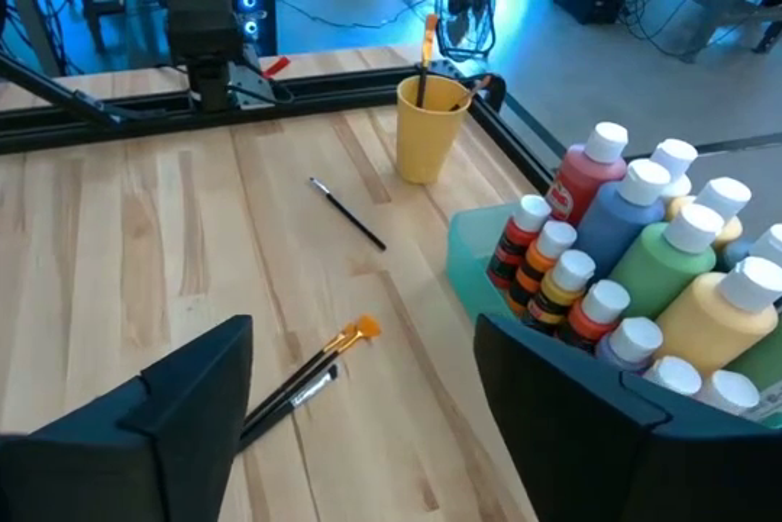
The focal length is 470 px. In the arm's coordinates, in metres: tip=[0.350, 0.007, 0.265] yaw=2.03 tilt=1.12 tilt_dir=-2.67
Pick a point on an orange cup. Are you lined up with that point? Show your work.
Orange cup: at (429, 125)
Where the gripper would land if it went straight down: below the image
Error right in the image: about 0.094 m
Error up in the image: about 0.396 m
Image right, in the arm's axes = (cos(yaw), sin(yaw)) = (cos(2.03), sin(2.03)) = (-0.443, 0.896)
Image up, in the arm's axes = (-sin(yaw), cos(yaw)) = (-0.896, -0.443)
Move = error right * image right + error up * image up = 0.094 * (-0.443, 0.896) + 0.396 * (-0.896, -0.443) = (-0.396, -0.091) m
Target = tip + move = (0.350, 0.007) + (-0.396, -0.091) = (-0.046, -0.084) m
Length of the move = sqrt((-0.396)^2 + (-0.091)^2) = 0.406 m
Lined up (within 0.02 m)? 0.406 >= 0.02, so no
